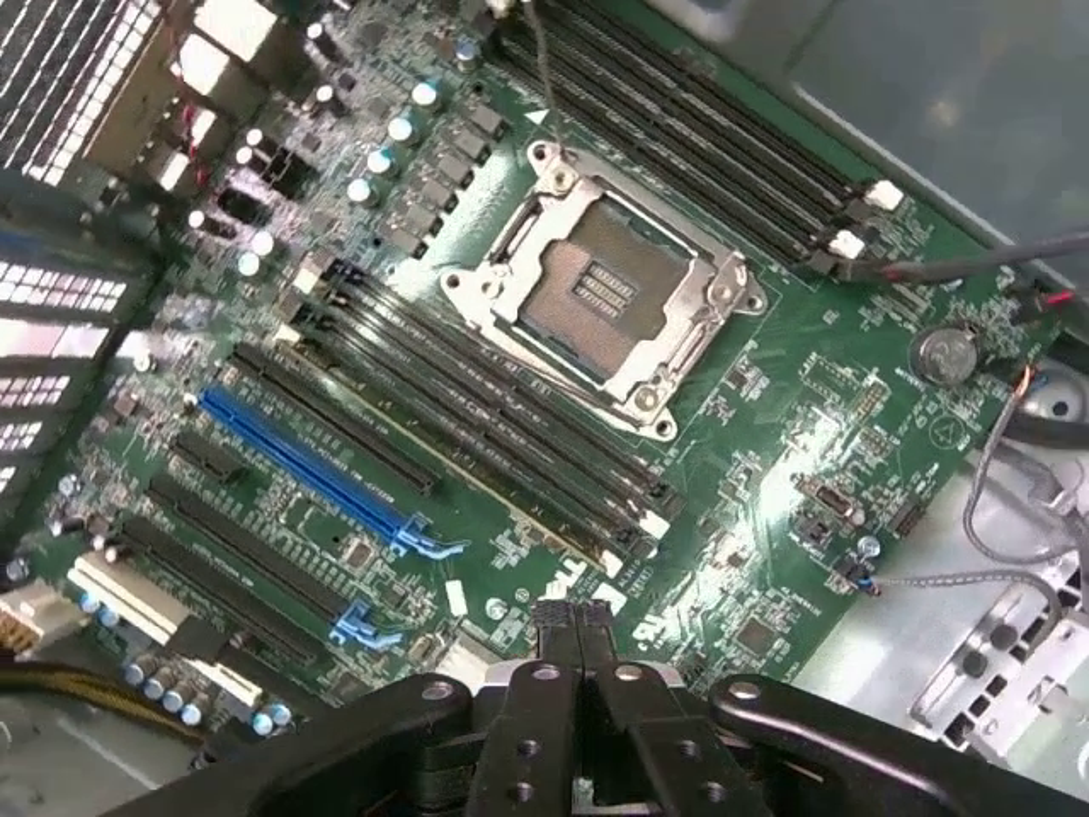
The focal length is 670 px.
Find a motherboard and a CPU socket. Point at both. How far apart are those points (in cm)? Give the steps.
Motherboard: at (482, 353), depth: about 24.8 cm
CPU socket: at (603, 290), depth: about 24.4 cm
Difference in the image plane: about 5.0 cm
Depth difference = 24.8 - 24.4 = 0.4 cm
Straight-line distance = sqrt(difference in the image plane^2 + depth difference^2) = sqrt(5.0^2 + 0.4^2) = 5.0 cm
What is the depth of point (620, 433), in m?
0.25
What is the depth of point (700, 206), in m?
0.24
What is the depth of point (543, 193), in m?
0.24
